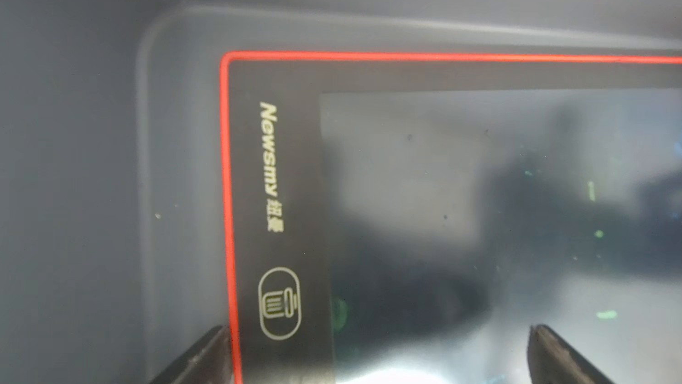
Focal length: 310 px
the tablet at [460, 198] camera range: 13.0 centimeters
the tablet at [460, 198] horizontal side vs hand: right
tool-frame up/down offset to the tablet at [460, 198]: up by 1.7 centimeters
